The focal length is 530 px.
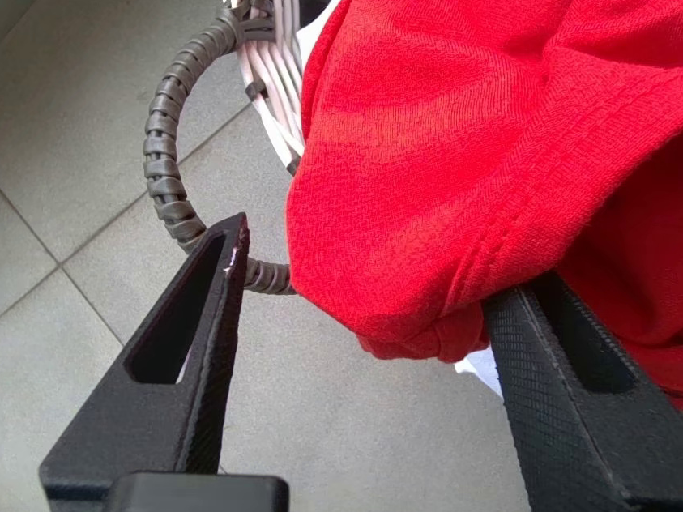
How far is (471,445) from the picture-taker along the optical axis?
2.125ft

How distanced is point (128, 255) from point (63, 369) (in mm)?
220

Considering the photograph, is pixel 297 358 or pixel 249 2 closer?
pixel 249 2

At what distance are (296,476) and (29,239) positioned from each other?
1.568 feet

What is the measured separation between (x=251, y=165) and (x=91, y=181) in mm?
205

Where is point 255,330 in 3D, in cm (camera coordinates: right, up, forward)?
(-10.8, -9.2, 65.4)

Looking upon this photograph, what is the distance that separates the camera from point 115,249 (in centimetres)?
65.7

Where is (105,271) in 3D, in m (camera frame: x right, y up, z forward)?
(-0.307, -0.020, 0.671)

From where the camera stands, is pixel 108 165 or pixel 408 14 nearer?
pixel 408 14

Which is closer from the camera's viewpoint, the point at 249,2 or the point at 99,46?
the point at 249,2

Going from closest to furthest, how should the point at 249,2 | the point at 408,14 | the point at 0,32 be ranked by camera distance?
the point at 408,14
the point at 249,2
the point at 0,32

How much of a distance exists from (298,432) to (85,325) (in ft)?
1.058

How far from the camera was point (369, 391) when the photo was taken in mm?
652

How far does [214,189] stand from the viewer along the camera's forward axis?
2.038 feet

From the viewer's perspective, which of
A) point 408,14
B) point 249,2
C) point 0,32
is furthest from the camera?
point 0,32

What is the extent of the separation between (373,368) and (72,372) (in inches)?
17.19

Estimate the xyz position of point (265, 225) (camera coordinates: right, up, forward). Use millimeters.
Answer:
(-91, 37, 625)

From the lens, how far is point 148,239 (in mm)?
650

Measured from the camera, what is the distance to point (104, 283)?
2.217ft

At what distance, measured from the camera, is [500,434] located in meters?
0.638

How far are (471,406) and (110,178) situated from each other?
1.691 feet

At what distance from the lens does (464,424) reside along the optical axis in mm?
641

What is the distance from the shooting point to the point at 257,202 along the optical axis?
62.2 centimetres
